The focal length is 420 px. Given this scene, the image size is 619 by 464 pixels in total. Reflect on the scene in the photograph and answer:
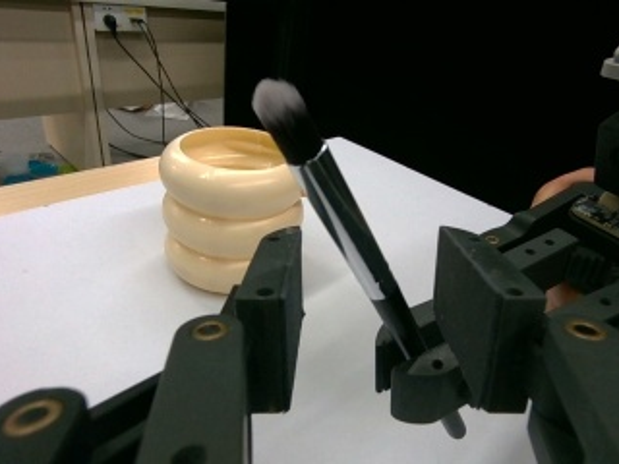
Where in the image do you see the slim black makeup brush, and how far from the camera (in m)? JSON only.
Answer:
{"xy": [343, 205], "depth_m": 0.076}

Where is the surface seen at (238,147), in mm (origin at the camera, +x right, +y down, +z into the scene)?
(-54, -65, 329)

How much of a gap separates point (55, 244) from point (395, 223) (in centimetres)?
30.5

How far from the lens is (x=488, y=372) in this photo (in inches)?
2.84

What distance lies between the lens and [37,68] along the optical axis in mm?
1389

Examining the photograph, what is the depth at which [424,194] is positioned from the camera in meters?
0.504

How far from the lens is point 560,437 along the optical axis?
2.51 inches

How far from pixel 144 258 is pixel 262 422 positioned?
0.170 m

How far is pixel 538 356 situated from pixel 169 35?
5.904 ft

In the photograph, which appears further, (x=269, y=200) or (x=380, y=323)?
(x=380, y=323)

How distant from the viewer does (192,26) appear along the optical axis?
1639 mm

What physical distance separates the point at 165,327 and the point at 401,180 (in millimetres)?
352

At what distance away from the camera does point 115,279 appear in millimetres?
312

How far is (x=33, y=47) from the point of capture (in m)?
1.354

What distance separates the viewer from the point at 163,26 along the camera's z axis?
156.5cm

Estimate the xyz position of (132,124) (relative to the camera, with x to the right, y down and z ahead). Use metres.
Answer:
(-0.951, -0.581, 2.313)

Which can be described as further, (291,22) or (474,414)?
(291,22)

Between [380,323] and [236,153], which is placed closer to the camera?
[380,323]
